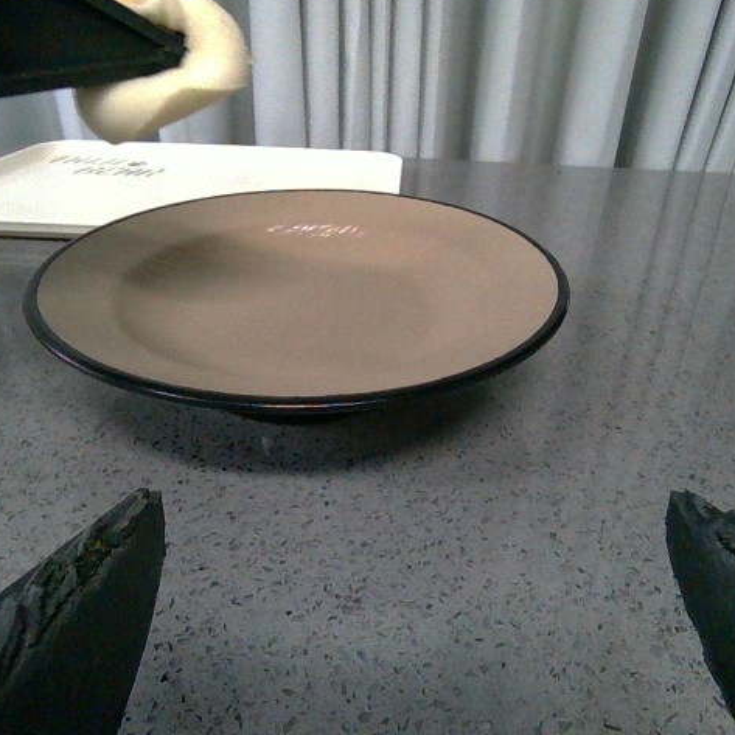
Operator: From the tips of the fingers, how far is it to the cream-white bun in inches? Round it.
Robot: 8
